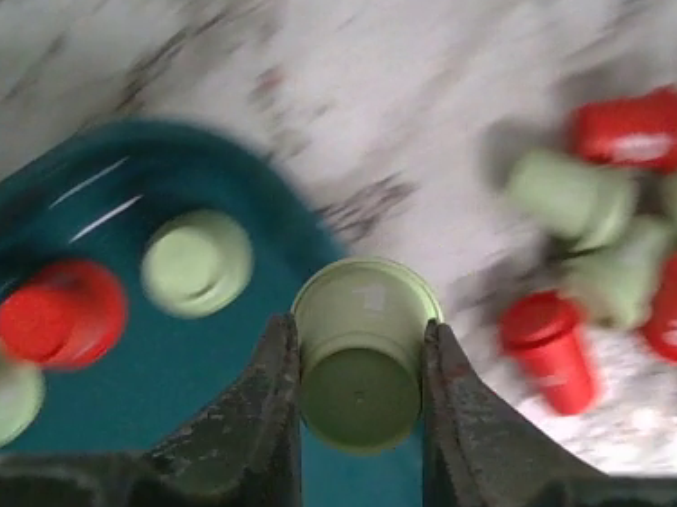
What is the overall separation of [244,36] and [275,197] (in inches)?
3.59

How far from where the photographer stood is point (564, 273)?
0.284 meters

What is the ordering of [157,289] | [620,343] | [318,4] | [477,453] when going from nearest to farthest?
1. [477,453]
2. [157,289]
3. [318,4]
4. [620,343]

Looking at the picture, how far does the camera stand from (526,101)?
29.1cm

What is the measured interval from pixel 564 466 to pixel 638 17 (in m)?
0.278

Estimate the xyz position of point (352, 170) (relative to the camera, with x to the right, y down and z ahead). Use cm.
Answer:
(0.6, -3.3, 28.1)

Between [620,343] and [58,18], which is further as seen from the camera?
[620,343]

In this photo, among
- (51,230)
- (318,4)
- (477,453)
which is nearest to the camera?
(477,453)

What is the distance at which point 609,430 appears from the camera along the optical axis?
302mm

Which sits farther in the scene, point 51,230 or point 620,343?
point 620,343

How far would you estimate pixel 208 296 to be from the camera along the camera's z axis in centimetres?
23.2

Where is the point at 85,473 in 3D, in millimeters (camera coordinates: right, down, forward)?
(-12, 11, 35)

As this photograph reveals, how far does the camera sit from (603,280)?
26.5 centimetres

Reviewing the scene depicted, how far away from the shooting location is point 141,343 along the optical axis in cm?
26.7

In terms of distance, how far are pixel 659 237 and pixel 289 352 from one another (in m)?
0.203

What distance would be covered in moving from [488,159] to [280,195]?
113mm

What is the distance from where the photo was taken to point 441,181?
0.287 meters

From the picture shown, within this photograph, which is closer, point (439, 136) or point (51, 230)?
point (51, 230)

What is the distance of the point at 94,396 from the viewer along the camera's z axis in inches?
10.43

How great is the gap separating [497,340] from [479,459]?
0.726ft

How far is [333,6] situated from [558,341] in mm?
156

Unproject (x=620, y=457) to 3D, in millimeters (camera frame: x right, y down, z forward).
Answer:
(124, 90, 303)

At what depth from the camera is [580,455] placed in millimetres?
300
